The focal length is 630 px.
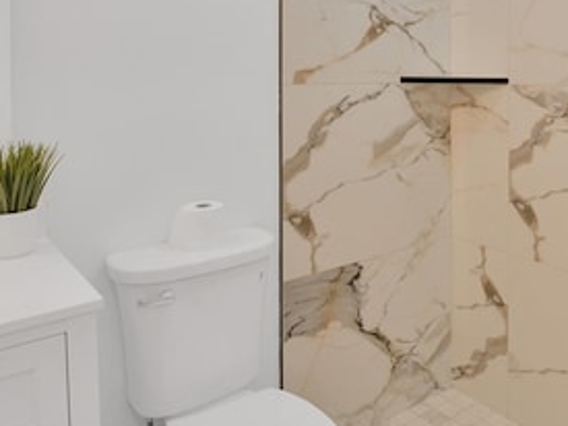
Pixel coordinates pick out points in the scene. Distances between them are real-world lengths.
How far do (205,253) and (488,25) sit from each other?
1.31 metres

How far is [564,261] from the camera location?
2019mm

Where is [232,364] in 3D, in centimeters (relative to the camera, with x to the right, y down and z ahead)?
(-13, 39, 172)

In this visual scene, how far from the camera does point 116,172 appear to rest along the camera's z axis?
66.0 inches

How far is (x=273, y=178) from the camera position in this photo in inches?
76.6

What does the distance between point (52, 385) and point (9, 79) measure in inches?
29.1

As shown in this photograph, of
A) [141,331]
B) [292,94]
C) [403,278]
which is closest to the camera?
[141,331]

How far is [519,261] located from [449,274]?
337mm

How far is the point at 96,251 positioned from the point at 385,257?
3.32 ft

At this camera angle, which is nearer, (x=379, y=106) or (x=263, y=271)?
(x=263, y=271)

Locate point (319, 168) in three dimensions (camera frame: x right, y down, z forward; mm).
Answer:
(120, -148, 2037)

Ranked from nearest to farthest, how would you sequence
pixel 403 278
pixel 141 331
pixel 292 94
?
1. pixel 141 331
2. pixel 292 94
3. pixel 403 278

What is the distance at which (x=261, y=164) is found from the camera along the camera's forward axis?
1912 millimetres

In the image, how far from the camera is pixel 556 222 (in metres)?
2.02

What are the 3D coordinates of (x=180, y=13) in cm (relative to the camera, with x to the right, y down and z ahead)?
(-27, -54, 170)

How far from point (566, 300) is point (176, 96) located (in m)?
1.41

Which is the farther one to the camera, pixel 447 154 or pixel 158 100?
pixel 447 154

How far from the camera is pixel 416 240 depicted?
232 centimetres

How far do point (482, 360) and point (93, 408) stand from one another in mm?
1632

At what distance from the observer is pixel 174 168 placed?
1.76m

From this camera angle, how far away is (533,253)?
212cm

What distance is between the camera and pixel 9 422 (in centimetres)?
113

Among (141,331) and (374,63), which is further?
(374,63)
